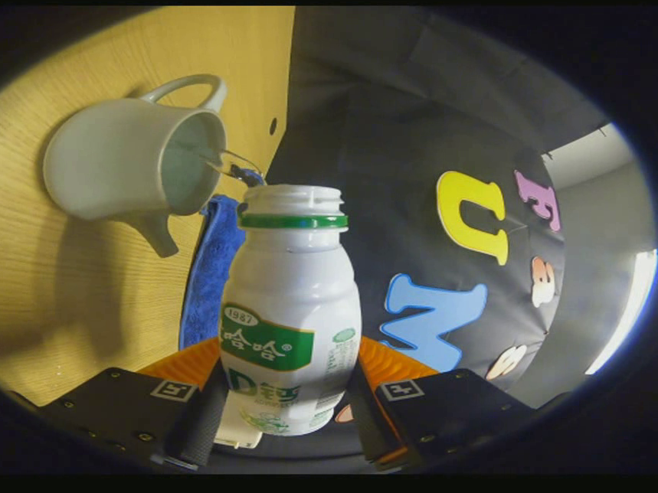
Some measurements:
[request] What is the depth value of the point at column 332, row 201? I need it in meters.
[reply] 0.088 m
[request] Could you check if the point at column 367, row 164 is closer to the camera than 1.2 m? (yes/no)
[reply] yes
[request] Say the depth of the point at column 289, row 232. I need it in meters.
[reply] 0.079 m
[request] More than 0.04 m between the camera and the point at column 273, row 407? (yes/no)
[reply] yes
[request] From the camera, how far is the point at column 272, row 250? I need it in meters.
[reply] 0.080 m
